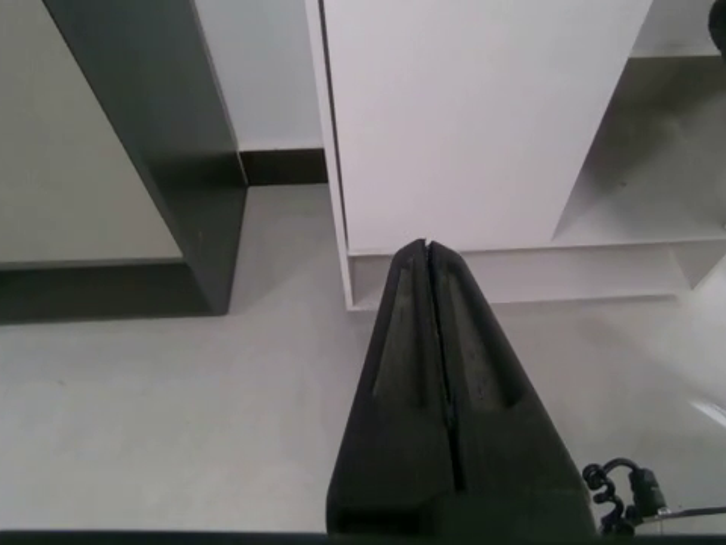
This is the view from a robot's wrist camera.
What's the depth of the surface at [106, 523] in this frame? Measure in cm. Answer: 49.8 cm
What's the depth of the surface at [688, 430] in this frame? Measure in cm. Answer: 52.2 cm
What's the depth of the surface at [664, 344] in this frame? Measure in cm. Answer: 58.3 cm
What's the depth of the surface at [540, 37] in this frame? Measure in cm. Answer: 33.9 cm
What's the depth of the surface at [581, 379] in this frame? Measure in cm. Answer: 56.2 cm
